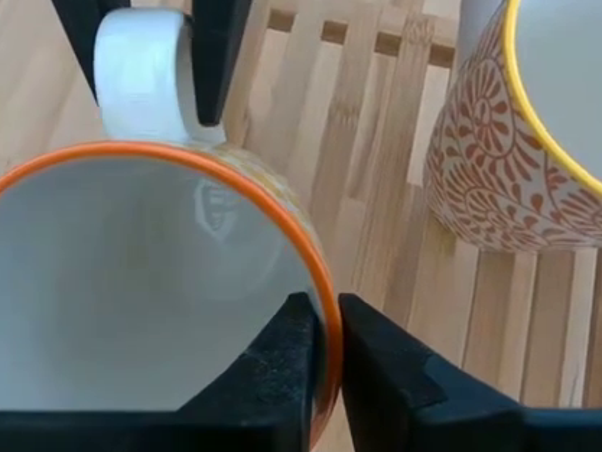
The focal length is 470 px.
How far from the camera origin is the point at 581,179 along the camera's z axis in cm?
11.1

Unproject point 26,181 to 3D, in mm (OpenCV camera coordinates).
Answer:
(-58, -9, 96)

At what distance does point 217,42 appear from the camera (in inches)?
4.12

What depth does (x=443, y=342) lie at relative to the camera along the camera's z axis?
0.209 metres

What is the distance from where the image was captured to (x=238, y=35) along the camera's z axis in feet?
0.361

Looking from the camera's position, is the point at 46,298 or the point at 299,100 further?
the point at 299,100

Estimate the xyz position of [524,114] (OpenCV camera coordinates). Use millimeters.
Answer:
(55, -27, 118)

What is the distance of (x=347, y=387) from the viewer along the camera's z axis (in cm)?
9.5

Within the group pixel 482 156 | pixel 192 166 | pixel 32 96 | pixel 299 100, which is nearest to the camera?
pixel 192 166

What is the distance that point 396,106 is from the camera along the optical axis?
0.758ft

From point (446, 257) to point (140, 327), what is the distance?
142 mm

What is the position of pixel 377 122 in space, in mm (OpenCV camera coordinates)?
(37, -50, 229)

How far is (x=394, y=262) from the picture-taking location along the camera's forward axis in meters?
0.215

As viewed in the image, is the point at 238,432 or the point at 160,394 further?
the point at 160,394

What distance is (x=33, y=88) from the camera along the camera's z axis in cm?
39.0

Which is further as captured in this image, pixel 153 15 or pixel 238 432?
pixel 153 15

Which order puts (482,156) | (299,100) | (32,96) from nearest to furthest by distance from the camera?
(482,156)
(299,100)
(32,96)

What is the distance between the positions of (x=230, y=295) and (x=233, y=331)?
0.035ft

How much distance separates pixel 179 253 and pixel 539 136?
10.0cm

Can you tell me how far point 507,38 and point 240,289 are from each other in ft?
0.323

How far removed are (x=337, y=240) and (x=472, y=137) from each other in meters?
0.085

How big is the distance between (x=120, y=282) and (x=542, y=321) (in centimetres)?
18.3

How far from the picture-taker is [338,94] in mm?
229
